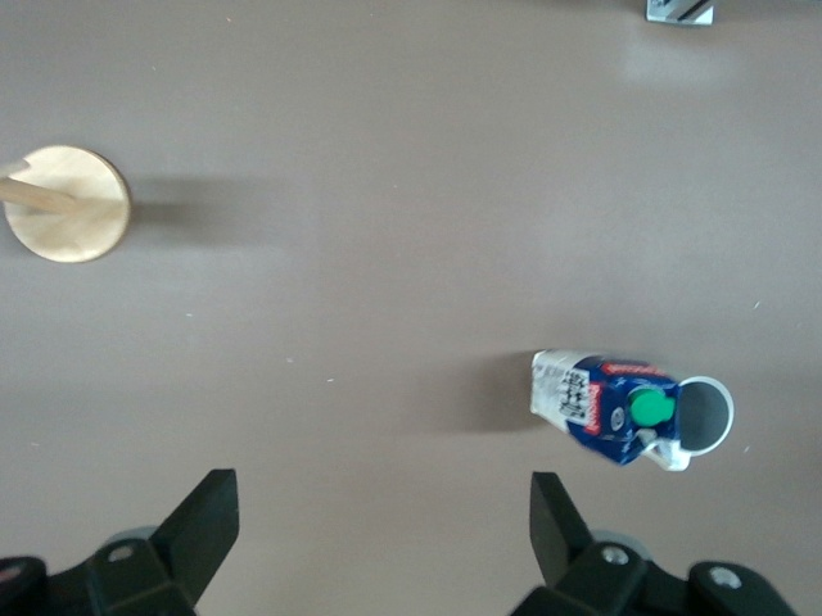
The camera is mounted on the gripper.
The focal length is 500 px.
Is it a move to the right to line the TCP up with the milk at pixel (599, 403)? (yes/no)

Yes

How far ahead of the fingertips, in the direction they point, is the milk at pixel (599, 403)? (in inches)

10.7 inches

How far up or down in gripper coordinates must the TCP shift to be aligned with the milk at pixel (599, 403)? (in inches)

Down 1.6 inches

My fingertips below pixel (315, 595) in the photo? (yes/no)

No

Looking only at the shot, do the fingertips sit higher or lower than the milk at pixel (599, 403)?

Lower

